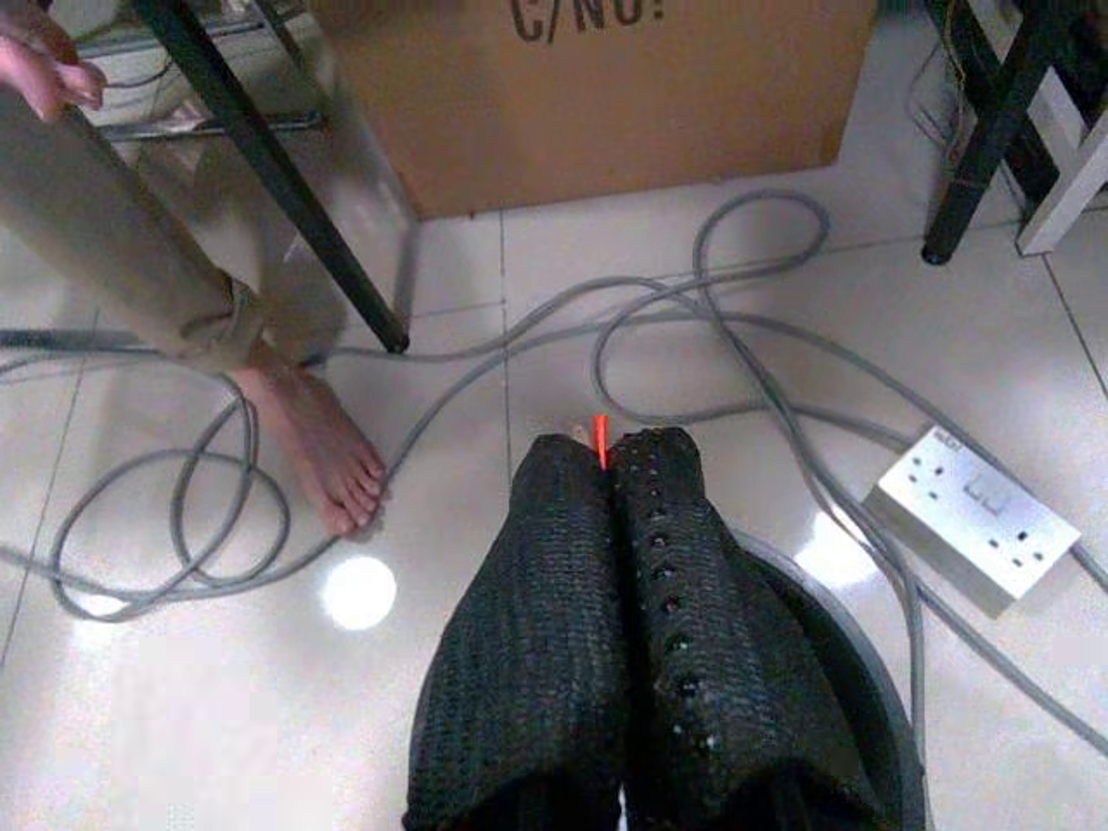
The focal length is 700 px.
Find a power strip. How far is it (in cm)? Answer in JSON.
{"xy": [991, 537], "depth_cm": 55.2}
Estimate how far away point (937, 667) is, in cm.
55.3
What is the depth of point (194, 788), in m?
0.626
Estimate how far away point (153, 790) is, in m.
0.633
